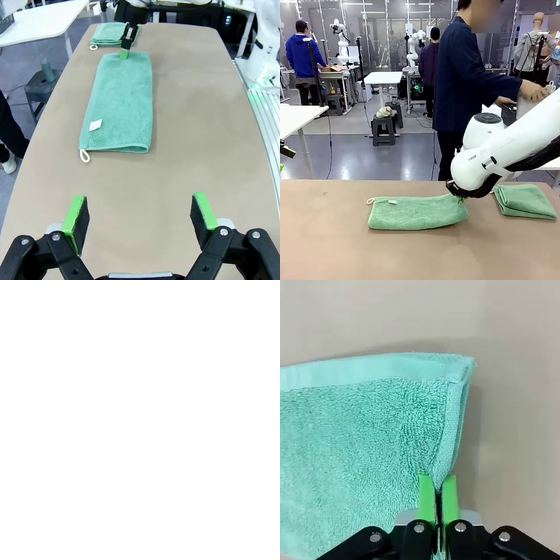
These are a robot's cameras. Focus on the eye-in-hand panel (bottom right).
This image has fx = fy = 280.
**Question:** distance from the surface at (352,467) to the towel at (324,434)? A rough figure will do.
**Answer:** Roughly 3 cm

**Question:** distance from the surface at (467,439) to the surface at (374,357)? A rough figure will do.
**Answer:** Roughly 9 cm

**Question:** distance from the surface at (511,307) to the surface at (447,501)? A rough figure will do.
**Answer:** Roughly 14 cm

